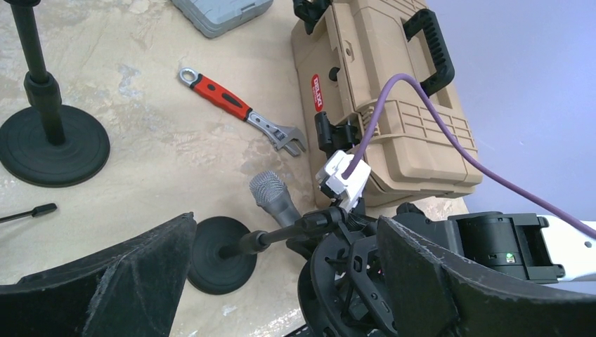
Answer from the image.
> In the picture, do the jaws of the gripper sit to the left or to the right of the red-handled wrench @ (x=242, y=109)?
Right
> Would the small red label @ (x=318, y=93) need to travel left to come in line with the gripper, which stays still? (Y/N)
Y
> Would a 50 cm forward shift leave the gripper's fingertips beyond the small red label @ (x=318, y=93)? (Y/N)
Y
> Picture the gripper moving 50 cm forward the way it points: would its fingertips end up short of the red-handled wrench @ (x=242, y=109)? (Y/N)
N
